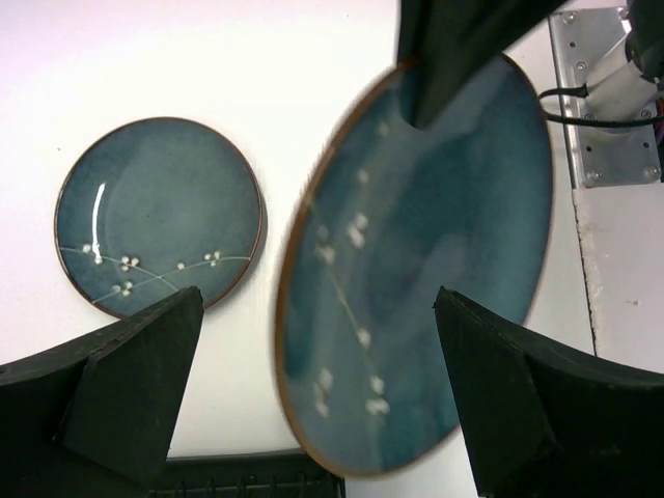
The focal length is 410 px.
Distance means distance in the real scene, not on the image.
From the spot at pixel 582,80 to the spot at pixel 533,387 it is 18.3 inches.
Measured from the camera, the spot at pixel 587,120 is 16.5 inches away.
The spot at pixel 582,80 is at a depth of 16.9 inches.
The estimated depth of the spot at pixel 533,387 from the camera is 3.1 inches.
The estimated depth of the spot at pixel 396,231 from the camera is 7.7 inches.
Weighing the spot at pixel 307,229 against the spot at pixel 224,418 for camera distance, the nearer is the spot at pixel 307,229.
